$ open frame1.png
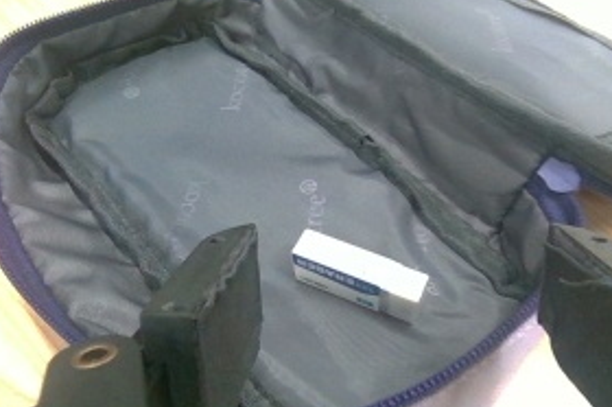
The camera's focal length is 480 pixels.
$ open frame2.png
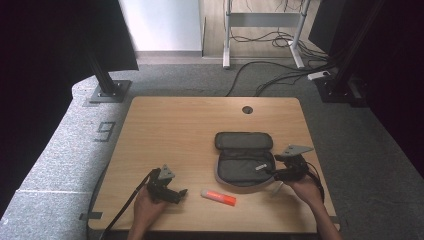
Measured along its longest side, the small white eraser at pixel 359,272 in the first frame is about 4.3 cm.
